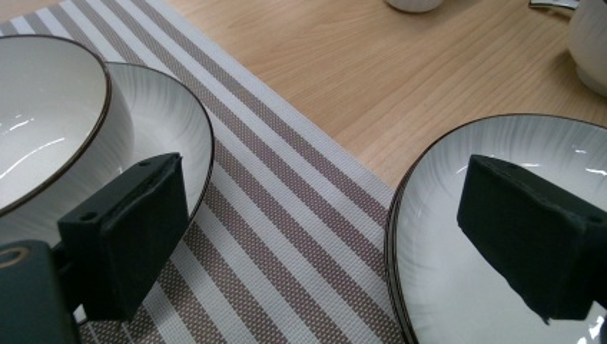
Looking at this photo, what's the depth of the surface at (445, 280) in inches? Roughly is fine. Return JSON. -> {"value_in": 6}
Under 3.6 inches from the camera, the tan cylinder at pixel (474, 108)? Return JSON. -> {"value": null}
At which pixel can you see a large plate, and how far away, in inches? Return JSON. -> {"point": [444, 215], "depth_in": 7}
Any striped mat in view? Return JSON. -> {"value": true}
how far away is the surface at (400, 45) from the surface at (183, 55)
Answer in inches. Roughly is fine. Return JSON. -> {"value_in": 8}
